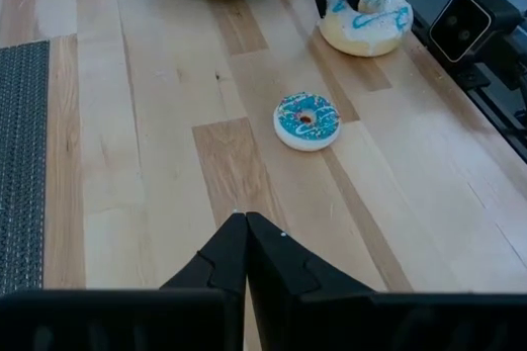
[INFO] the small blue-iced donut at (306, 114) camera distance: 24.5 centimeters
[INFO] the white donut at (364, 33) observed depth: 27.6 centimeters
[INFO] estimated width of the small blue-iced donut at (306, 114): 4.8 centimeters
